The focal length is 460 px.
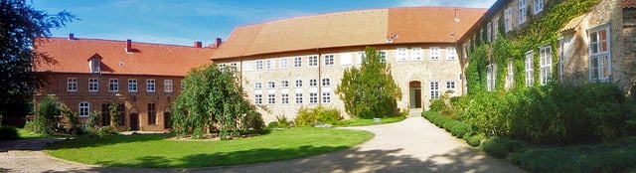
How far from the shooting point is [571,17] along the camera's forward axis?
15.4 meters

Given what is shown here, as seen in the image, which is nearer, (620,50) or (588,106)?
(588,106)

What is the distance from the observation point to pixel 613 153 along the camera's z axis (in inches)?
313

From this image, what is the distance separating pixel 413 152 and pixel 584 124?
13.4ft

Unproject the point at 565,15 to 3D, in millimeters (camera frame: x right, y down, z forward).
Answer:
(8436, -2418, 15609)

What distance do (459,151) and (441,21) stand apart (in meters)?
26.1

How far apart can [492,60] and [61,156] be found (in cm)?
1991

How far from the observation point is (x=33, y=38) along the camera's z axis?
18.4 metres

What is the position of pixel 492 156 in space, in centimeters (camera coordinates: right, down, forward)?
(421, 169, 1106)

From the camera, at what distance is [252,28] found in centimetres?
4547

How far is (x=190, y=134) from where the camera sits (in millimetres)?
20766

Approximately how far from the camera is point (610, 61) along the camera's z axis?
13.3 metres

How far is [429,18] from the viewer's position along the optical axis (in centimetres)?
3684

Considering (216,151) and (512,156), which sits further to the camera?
(216,151)

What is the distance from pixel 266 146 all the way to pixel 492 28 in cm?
1468

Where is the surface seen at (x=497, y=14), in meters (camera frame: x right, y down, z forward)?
(8.94, -3.59, 22.88)

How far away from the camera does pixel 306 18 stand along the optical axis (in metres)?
42.2

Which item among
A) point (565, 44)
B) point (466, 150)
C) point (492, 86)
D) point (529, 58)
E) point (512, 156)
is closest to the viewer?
point (512, 156)

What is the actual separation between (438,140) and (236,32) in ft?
114

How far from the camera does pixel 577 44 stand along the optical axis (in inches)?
586

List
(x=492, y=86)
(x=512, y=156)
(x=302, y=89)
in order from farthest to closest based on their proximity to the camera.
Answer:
(x=302, y=89), (x=492, y=86), (x=512, y=156)

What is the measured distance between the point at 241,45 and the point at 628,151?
37735 millimetres

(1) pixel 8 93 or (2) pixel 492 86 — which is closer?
(1) pixel 8 93
